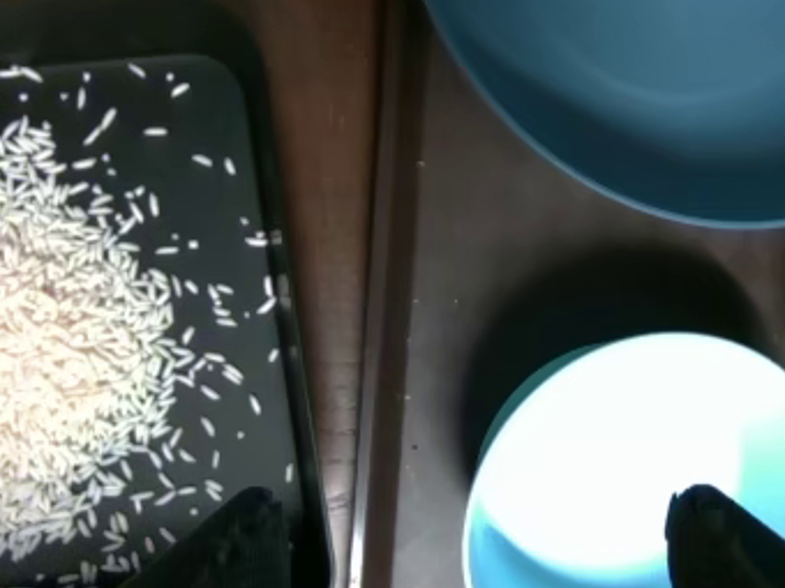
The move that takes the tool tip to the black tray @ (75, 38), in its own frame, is 11.9cm left, 3.4cm up and 15.9cm forward.
